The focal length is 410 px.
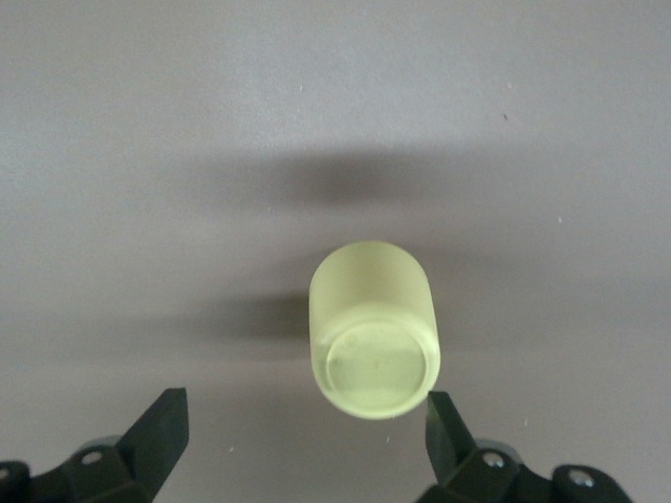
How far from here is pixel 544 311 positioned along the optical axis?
254mm

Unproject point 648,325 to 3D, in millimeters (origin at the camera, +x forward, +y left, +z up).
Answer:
(254, -196, -46)

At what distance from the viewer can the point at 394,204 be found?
0.240 metres

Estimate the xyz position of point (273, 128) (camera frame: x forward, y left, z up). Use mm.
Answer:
(231, 37, 71)

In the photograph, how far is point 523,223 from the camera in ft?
0.790

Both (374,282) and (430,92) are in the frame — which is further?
(430,92)

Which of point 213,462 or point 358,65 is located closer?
point 358,65

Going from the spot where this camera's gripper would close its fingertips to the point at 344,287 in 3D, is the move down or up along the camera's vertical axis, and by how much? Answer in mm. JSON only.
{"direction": "up", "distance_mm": 43}

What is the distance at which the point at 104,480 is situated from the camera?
0.098 meters

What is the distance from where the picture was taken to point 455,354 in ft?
0.862

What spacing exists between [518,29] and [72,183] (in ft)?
0.883

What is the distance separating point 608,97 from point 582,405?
0.194 m

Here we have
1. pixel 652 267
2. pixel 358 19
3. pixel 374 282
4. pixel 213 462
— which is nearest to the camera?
pixel 374 282

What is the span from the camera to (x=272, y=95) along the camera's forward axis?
0.227 meters

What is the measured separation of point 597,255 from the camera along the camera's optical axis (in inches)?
9.61

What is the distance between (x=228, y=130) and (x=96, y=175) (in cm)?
8.5

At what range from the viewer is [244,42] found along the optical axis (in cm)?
22.0

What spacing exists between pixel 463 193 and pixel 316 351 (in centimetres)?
12.9

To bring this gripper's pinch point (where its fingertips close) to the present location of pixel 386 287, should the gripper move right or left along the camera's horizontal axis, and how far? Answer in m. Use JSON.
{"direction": "right", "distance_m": 0.033}

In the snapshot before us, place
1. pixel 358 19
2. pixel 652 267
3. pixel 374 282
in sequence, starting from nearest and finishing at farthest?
pixel 374 282, pixel 358 19, pixel 652 267

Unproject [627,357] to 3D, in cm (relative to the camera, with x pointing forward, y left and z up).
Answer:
(26.0, -18.7, -6.8)

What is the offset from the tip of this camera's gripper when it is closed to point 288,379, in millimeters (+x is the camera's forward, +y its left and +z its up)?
(107, 22, -25)

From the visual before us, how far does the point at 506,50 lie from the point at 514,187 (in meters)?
0.074

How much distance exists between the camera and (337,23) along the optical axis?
0.712 feet

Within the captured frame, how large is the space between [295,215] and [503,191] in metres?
0.123

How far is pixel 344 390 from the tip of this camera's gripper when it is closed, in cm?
1.9

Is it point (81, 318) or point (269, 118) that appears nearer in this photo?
point (269, 118)
